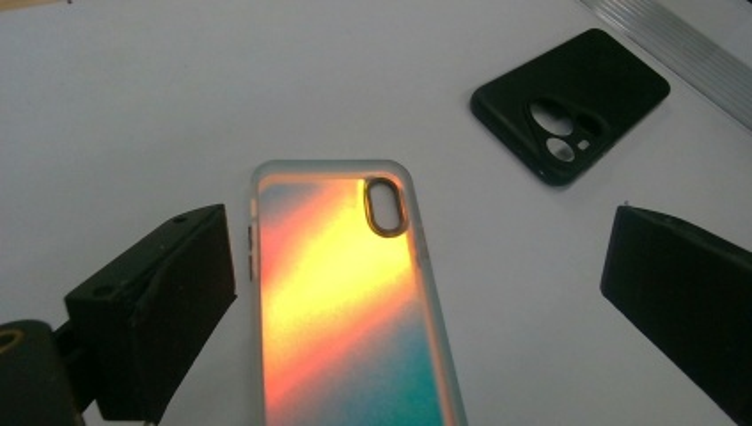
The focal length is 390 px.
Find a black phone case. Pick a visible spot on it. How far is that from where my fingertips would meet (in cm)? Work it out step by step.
Where the fingertips would meet: at (410, 220), depth ~ 11.2 cm
Black phone case: at (570, 100), depth ~ 24.5 cm
Forward = object depth - fingertip depth = 24.5 - 11.2 = 13.3 cm
Right of the fingertips ~ 11.4 cm
Down from the fingertips ~ -7.4 cm
Straight-line distance = sqrt(forward**2 + right**2 + down**2) = sqrt(13.3**2 + 11.4**2 + (-7.4)**2) = 19.0 cm
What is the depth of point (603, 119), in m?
0.239
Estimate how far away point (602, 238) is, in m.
0.210
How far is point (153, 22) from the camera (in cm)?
21.1
